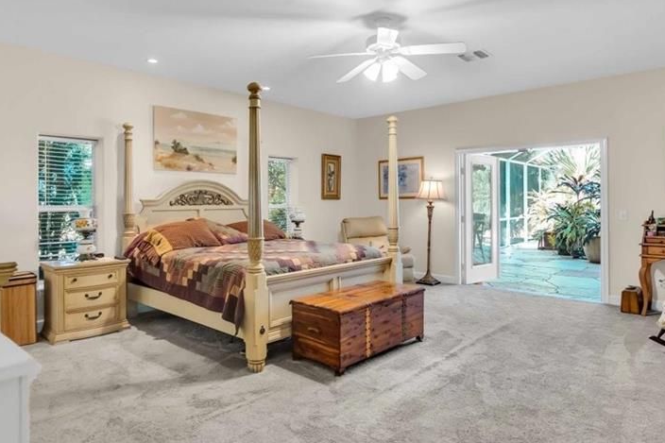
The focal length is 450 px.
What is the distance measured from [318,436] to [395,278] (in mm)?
2167

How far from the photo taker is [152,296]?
410 centimetres

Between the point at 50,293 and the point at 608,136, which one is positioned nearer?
the point at 50,293

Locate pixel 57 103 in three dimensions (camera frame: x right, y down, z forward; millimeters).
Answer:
(-2600, -1115, 4050)

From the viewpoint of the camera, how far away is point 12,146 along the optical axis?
3786 mm

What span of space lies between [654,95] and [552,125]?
3.26ft

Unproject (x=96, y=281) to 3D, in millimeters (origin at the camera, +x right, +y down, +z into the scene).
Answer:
(-2113, 537, 3924)

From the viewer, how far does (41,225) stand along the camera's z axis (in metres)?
4.12

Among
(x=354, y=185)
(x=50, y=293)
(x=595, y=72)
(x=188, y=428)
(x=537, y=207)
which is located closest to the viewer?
(x=188, y=428)

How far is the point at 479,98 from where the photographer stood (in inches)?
243

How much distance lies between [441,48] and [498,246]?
452cm

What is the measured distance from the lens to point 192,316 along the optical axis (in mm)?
3625

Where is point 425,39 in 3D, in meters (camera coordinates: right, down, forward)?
(0.77, -1.53, 3.81)

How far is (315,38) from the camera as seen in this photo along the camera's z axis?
3751mm

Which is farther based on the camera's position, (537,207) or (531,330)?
(537,207)

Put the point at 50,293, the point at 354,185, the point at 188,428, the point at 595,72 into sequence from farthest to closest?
the point at 354,185
the point at 595,72
the point at 50,293
the point at 188,428

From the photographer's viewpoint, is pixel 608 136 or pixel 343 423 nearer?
pixel 343 423

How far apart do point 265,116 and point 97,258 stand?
2899mm

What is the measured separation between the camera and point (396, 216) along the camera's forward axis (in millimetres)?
4289

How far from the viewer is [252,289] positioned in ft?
10.3

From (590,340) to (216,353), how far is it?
3098 mm

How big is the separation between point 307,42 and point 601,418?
10.9 ft

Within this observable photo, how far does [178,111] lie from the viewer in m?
4.99
